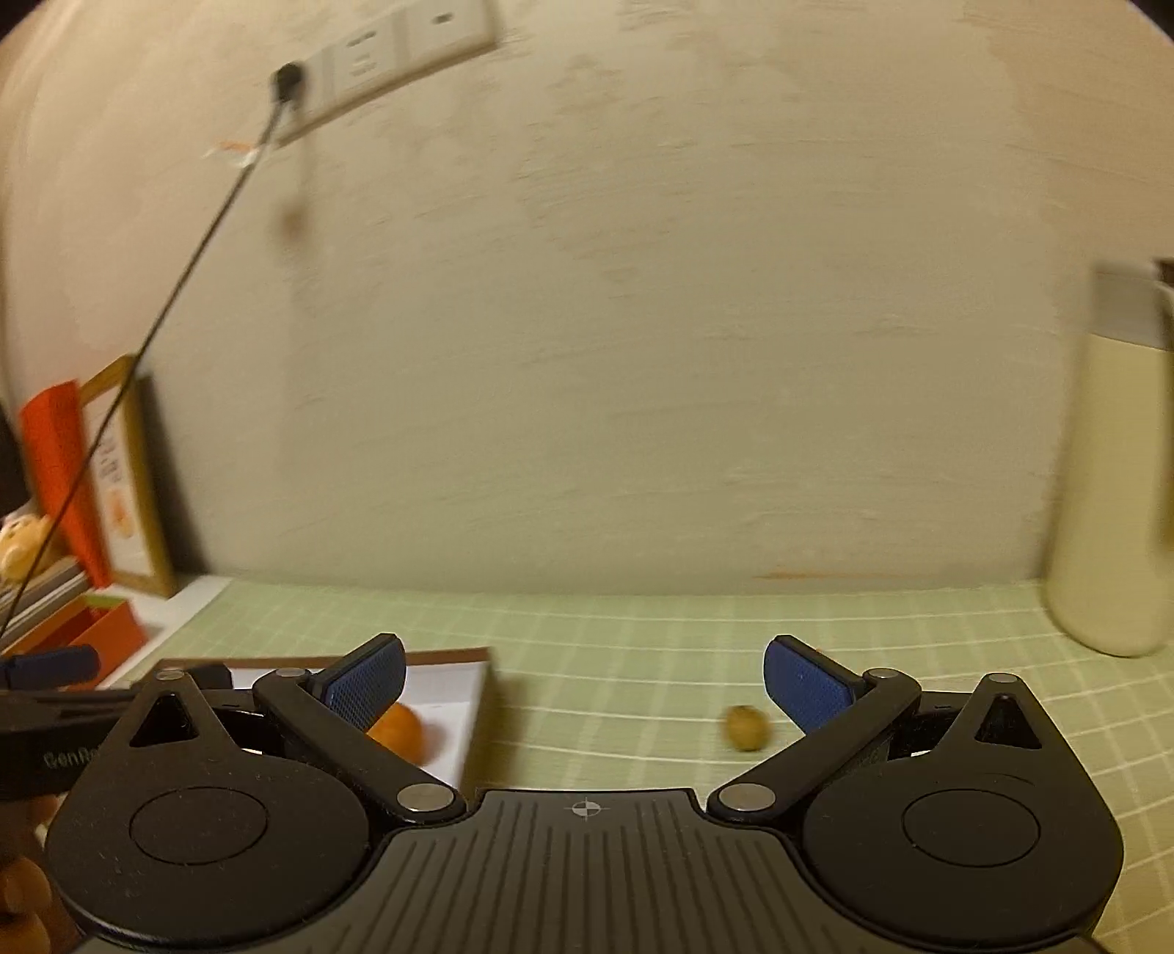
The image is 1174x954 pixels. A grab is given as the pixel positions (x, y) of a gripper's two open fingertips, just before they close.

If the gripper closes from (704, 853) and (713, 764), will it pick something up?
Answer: No

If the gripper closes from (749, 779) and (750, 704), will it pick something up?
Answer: Yes

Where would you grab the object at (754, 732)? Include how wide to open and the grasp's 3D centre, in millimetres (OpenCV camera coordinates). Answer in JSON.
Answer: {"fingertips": [[709, 736], [784, 736]], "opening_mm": 43, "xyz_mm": [91, 130, 282]}

